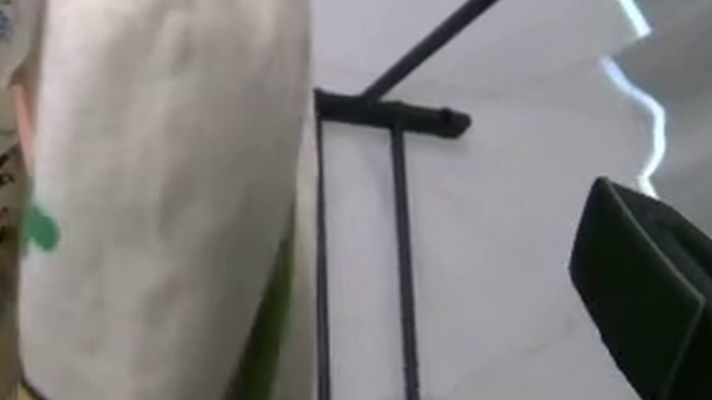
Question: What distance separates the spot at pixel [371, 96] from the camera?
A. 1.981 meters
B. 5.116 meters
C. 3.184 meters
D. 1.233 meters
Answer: D.

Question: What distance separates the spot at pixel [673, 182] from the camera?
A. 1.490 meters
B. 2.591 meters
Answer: A.

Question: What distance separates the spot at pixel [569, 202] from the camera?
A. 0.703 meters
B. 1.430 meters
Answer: B.

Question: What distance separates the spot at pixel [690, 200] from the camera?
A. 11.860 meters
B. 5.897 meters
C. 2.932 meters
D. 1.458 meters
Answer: D.

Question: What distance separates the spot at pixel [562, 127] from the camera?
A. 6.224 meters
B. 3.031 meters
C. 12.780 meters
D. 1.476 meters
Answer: D.

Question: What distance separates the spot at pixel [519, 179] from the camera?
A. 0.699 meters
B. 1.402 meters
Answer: B.

